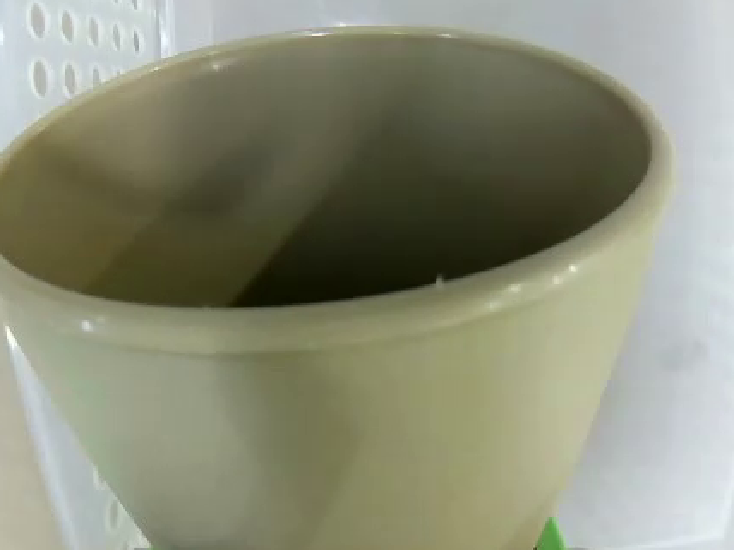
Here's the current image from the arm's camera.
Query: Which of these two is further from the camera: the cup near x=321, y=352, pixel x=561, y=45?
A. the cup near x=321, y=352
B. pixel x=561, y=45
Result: B.
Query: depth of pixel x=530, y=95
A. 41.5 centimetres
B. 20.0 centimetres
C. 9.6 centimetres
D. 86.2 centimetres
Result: C.
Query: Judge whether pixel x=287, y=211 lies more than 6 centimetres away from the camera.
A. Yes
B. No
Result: A.
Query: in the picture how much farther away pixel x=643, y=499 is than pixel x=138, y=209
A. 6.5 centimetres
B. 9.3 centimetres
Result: B.
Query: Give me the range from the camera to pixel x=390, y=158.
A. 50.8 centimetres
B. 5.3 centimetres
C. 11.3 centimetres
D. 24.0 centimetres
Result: C.
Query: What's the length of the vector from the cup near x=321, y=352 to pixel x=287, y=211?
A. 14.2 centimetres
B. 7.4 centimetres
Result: B.
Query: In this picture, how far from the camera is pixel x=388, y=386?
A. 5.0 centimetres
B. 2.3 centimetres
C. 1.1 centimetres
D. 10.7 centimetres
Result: A.
